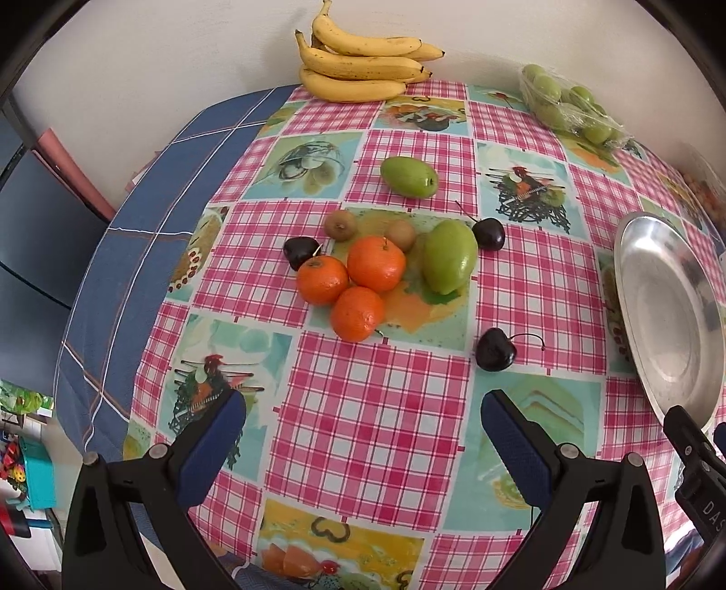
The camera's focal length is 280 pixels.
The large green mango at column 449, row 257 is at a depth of 17.8 centimeters.
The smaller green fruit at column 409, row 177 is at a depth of 21.1 centimeters.
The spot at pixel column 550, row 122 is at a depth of 25.1 centimeters.
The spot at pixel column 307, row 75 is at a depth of 30.7 centimeters.
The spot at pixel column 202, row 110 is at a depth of 44.6 centimeters.
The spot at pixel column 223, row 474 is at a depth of 17.0 centimeters.
